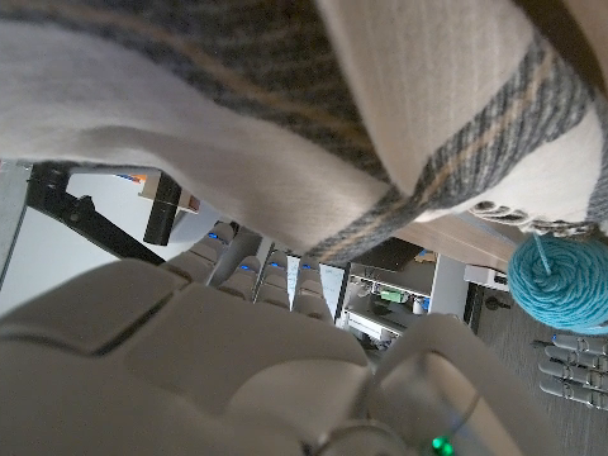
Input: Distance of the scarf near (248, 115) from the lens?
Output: 8.2 centimetres
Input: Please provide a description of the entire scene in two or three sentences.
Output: A cream fabric with dark grey and tan stripes fills the upper part of the view, while a grey robotic hand with small blue and green lights occupies the lower part. A turquoise ball of yarn appears at the right, above the grey fingers of what seems to be another robotic hand. The background shows an indoor space with a shelving unit holding various items and a grey floor.
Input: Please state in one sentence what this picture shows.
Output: The picture shows a close view of a grey robotic hand beneath a cream fabric with dark stripes, with a ball of turquoise yarn and parts of a room visible beyond.
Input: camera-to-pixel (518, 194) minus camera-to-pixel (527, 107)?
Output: 8.1 centimetres
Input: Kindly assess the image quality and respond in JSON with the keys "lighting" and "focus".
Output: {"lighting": "dim and uneven, with the near surfaces in shadow and brighter areas in the background", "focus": "somewhat soft overall"}
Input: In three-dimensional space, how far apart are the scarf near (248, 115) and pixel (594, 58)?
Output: 13.5 centimetres
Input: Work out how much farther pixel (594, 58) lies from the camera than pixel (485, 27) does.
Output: 3.3 centimetres
